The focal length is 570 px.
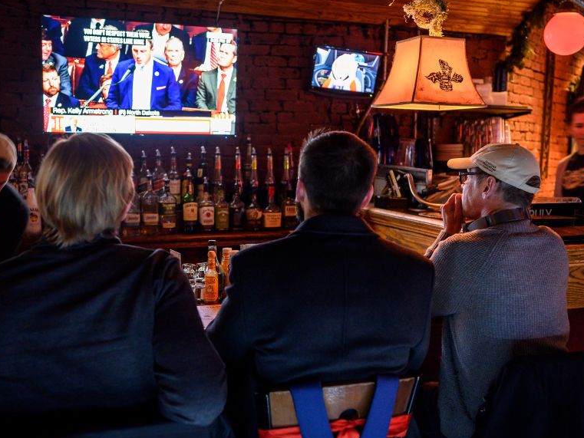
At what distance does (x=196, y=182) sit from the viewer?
405 centimetres

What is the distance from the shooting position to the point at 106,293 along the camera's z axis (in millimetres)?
1261

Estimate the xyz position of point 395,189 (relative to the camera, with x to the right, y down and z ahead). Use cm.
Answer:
(64, -18, 350)

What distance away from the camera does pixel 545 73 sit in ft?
18.9

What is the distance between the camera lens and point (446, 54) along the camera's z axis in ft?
8.31

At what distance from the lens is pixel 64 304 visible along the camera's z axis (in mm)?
1245

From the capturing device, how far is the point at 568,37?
426cm

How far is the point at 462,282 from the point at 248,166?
2772mm

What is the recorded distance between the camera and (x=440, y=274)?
5.93 feet

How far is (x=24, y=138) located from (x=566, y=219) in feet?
10.9

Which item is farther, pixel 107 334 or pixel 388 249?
pixel 388 249

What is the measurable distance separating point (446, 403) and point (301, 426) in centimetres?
73

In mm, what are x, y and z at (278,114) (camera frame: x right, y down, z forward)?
(-104, -822, 4455)

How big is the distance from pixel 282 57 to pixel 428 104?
1967 millimetres

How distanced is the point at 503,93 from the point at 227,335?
12.2 feet

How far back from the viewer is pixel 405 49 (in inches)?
103

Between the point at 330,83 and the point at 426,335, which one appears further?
the point at 330,83

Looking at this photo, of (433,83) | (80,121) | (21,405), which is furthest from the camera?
(80,121)

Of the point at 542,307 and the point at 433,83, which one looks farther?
the point at 433,83

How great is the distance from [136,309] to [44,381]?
256 mm

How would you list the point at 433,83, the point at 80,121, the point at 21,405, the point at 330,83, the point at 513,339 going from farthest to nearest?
1. the point at 330,83
2. the point at 80,121
3. the point at 433,83
4. the point at 513,339
5. the point at 21,405

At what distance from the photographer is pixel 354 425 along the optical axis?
1396 mm

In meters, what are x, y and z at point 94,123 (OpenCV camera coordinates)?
(-1.35, -0.65, 3.83)
